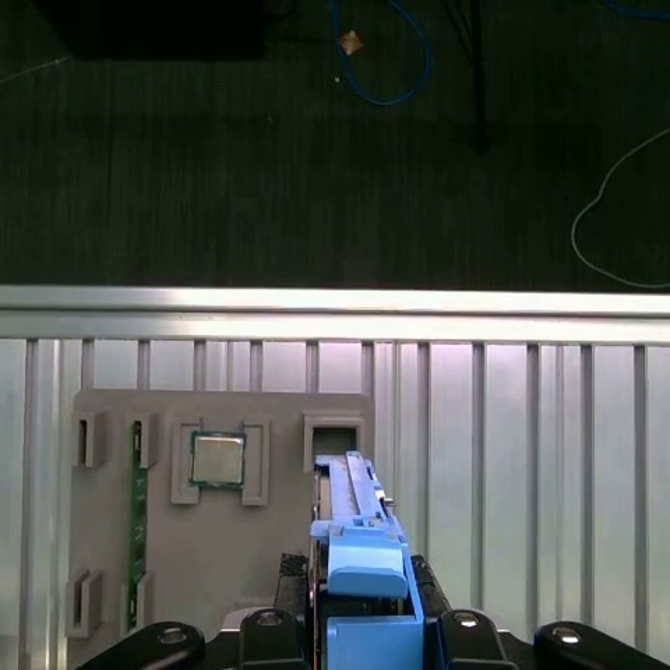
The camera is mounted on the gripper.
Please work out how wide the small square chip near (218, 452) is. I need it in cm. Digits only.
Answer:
3
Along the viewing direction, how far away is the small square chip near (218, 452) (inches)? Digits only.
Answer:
14
